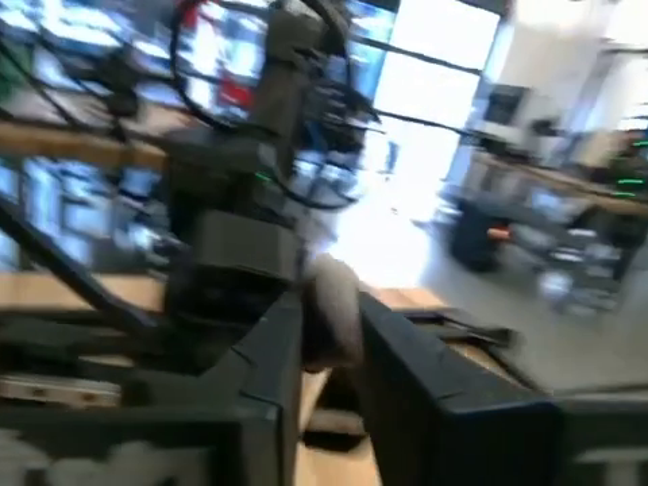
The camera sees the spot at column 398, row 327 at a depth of 9 cm.
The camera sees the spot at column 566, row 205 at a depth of 339 cm.
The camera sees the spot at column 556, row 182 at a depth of 325 cm.
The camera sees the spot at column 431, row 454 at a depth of 6 cm.
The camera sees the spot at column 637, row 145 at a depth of 348 cm.
